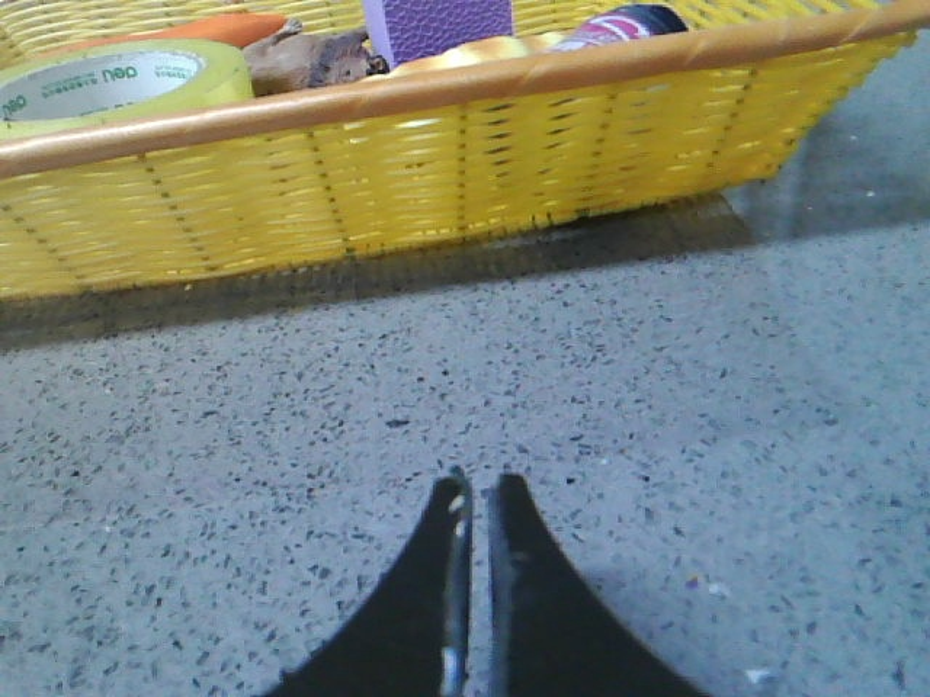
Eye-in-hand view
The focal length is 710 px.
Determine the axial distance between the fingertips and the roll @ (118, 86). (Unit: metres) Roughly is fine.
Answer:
Estimated 0.23 m.
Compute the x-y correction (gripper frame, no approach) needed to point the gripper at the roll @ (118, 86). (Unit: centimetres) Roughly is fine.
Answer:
The gripper should go 15 cm to the left and 6 cm up.
